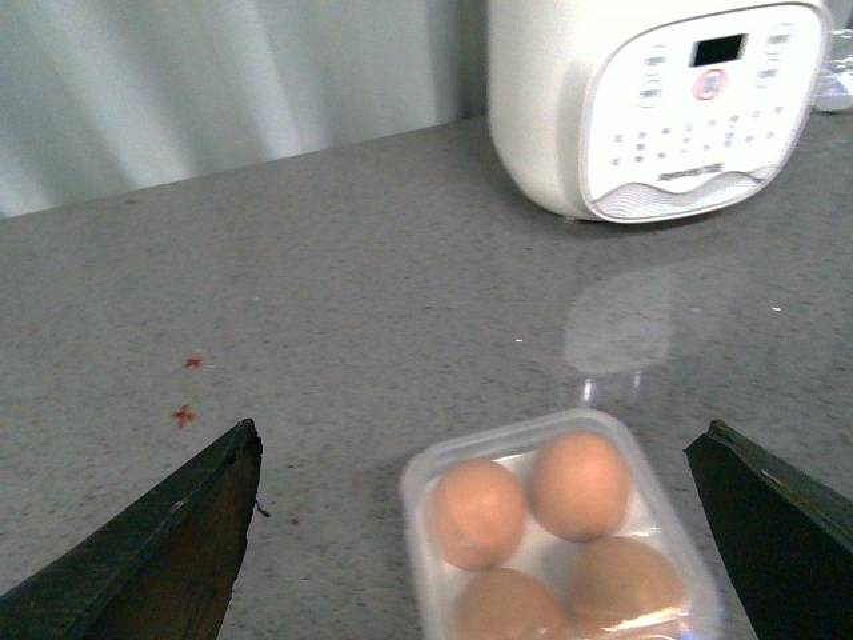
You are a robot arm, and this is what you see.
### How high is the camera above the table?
~243 mm

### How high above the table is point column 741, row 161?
~56 mm

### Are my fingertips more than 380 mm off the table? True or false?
false

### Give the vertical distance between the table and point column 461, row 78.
~44 mm

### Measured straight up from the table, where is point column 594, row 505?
~49 mm

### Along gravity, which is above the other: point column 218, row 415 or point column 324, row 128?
point column 324, row 128

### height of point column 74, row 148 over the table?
~54 mm

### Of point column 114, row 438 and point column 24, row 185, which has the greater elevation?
point column 24, row 185

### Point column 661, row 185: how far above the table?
~50 mm

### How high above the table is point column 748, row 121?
~83 mm

